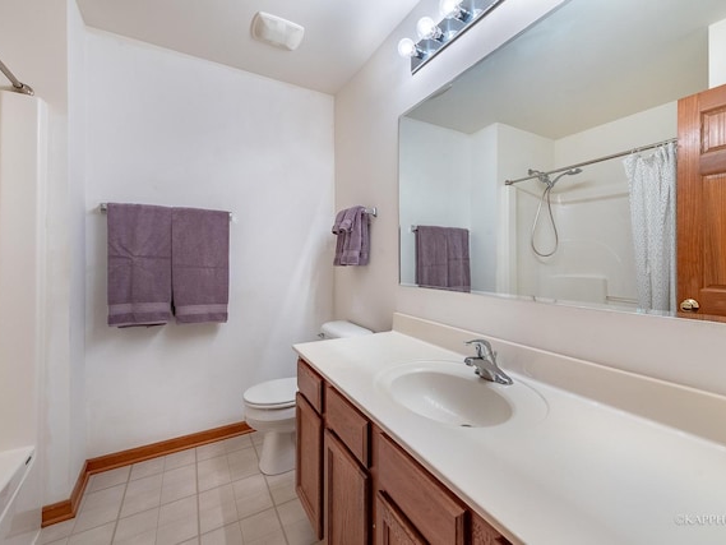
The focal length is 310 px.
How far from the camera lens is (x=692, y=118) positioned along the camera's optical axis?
0.70 meters

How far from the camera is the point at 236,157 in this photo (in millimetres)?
2027

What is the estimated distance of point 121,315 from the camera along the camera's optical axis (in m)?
1.67

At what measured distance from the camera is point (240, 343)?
6.79 feet

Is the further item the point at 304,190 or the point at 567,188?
the point at 304,190

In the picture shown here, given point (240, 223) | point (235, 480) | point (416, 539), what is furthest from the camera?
point (240, 223)

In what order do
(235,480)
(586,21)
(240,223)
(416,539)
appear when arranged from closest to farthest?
(416,539) → (586,21) → (235,480) → (240,223)

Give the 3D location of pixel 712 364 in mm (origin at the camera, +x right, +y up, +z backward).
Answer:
(756, -198, -649)

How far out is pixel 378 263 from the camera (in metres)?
1.85

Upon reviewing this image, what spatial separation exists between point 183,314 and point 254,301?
43 cm

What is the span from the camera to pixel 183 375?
1.92m

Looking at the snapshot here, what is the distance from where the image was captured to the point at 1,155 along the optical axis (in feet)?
4.26

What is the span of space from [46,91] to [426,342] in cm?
203

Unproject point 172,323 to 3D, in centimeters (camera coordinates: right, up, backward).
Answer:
(-113, -30, -188)

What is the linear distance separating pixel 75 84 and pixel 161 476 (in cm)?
203

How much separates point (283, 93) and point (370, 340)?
5.95 feet

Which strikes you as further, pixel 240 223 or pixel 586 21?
pixel 240 223

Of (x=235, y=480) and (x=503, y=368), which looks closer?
(x=503, y=368)

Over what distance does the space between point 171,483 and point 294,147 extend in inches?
83.7

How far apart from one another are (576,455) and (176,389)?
2056 mm

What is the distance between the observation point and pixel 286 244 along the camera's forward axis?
2.20m

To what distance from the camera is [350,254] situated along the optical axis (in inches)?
75.0

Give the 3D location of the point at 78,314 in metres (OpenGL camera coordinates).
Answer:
(-1.42, -0.21, -1.59)
